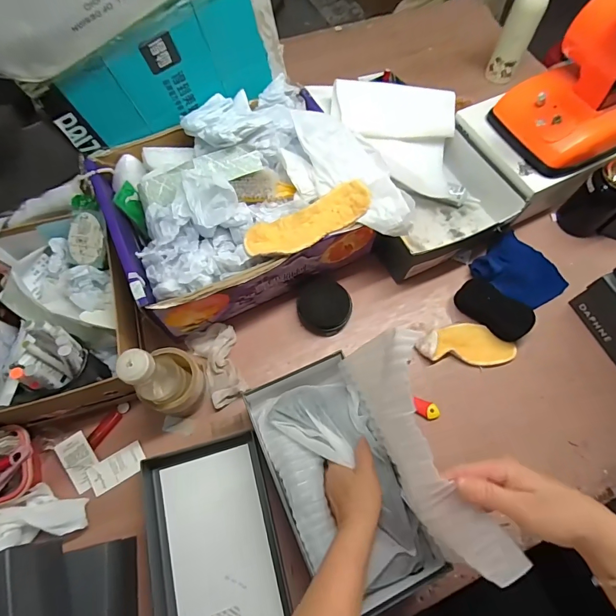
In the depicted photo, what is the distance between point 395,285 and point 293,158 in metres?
0.286

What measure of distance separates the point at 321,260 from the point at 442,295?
23.4 centimetres

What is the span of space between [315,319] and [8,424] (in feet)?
1.502

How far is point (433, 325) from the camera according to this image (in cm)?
67.2

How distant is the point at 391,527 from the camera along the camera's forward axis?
0.486 m

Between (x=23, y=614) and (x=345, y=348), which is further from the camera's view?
(x=345, y=348)

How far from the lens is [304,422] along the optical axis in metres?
0.522

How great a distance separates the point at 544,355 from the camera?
64.6cm

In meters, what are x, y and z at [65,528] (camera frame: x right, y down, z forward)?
(-0.324, 0.294, 0.509)

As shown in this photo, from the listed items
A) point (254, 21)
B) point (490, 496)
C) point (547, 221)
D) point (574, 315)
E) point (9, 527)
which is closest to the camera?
point (490, 496)

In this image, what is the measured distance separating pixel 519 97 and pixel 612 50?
5.09 inches

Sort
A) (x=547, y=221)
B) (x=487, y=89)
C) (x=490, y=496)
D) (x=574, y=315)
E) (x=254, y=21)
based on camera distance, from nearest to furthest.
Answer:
(x=490, y=496) < (x=254, y=21) < (x=574, y=315) < (x=547, y=221) < (x=487, y=89)

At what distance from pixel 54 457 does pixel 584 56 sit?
1028mm

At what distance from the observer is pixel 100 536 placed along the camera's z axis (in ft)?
1.695

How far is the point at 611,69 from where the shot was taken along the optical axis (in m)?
0.573

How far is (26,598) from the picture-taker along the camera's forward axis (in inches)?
14.34

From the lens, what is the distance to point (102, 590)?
0.427m

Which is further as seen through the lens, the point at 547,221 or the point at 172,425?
the point at 547,221

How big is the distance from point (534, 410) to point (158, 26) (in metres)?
0.792

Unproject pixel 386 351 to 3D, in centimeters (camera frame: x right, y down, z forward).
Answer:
(8.8, 4.9, 42.7)

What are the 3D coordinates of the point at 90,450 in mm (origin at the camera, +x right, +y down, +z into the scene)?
(-323, 212, 565)

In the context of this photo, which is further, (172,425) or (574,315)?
(574,315)

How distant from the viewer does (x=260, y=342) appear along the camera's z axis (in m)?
0.653
